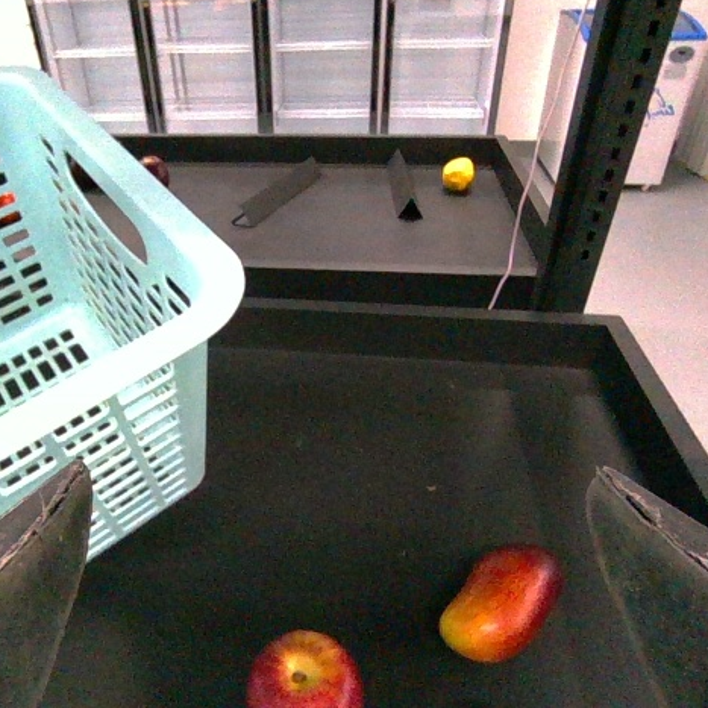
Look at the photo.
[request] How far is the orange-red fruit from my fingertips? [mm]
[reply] approx 419 millimetres
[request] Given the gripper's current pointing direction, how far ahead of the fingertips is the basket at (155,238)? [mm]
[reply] 208 millimetres along the approach axis.
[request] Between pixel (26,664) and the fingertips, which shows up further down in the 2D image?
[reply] Pixel (26,664) is further down in the 2D image.
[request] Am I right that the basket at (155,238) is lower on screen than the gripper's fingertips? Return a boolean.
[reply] False.
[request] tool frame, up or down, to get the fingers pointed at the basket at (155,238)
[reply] Move the gripper down.
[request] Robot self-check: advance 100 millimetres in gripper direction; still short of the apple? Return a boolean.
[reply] true
